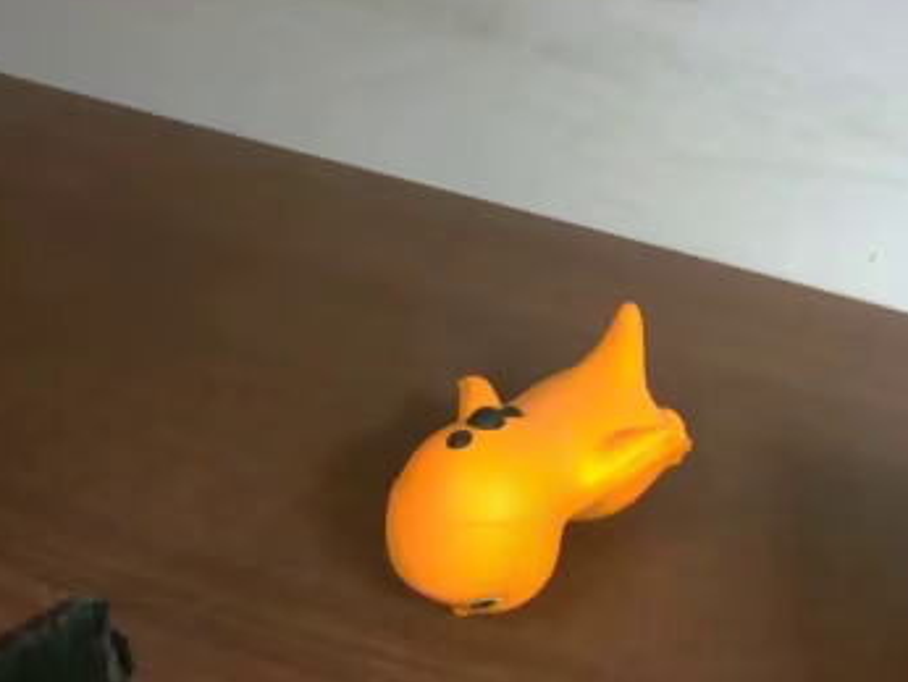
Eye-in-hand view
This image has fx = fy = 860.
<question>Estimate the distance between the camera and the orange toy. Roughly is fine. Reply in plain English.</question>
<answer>The camera is 30cm from the orange toy.</answer>
